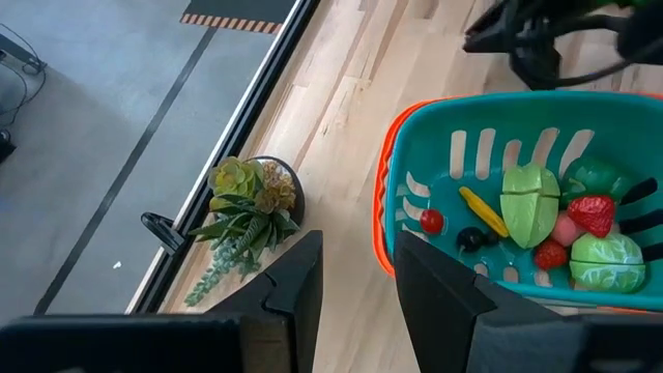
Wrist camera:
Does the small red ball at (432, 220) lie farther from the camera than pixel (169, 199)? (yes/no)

no

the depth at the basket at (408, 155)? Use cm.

~32.6 cm

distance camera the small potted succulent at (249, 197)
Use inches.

~12.7 in

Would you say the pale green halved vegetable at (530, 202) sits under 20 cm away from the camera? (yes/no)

no

